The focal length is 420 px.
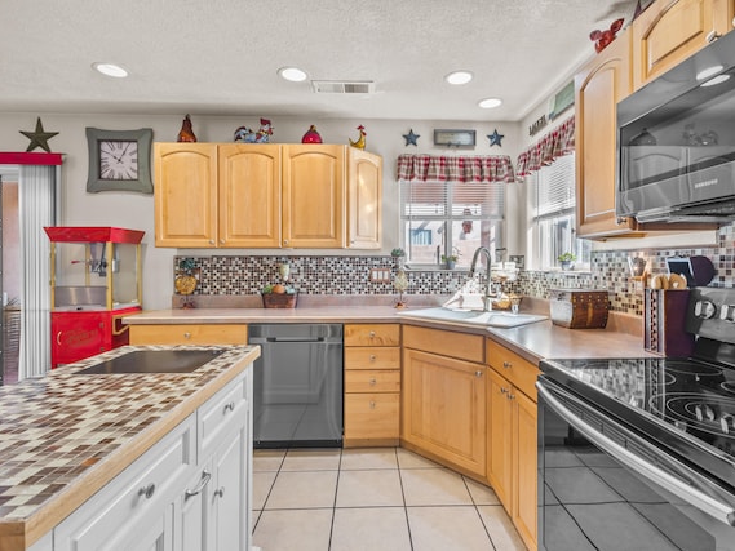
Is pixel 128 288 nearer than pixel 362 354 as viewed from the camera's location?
No

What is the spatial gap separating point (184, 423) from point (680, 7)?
6.19 ft

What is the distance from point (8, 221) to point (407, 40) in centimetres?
322

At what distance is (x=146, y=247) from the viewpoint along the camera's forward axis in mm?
3377

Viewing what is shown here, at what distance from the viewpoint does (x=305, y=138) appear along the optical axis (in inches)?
123

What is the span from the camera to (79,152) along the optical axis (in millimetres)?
3347

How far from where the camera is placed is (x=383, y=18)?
201 centimetres

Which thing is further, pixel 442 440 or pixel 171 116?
pixel 171 116

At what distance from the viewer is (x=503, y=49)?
2.27 meters

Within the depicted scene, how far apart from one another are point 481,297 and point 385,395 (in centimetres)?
95

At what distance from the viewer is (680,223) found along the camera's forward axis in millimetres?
1559

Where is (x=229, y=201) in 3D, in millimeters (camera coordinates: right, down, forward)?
(-980, -523, 3052)

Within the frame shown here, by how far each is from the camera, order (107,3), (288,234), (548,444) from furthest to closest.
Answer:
(288,234) > (107,3) > (548,444)

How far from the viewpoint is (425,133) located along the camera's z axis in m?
3.41

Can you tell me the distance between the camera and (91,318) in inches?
117

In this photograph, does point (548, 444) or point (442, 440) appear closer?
point (548, 444)

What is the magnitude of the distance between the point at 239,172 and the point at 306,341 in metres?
1.31

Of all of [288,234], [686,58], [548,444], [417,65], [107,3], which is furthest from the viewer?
[288,234]

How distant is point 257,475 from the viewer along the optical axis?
8.09 feet

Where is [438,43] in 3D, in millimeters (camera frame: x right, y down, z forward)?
(374, -1216, 2213)

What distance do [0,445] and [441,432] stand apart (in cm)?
212

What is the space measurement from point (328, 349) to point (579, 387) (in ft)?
5.85

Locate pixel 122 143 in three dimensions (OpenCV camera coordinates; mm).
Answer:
(-1897, -1020, 3349)
